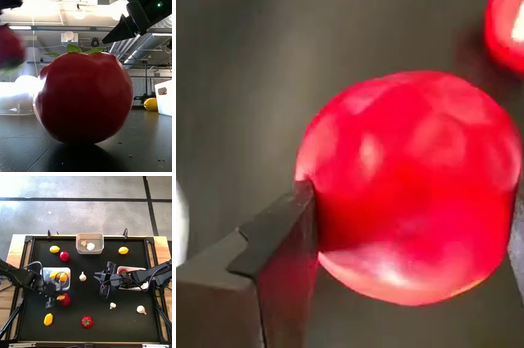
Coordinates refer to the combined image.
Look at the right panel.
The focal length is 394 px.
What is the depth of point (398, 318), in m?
0.21
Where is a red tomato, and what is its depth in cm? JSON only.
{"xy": [410, 184], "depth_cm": 8.7}
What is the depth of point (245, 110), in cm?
22.5
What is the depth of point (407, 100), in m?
0.10
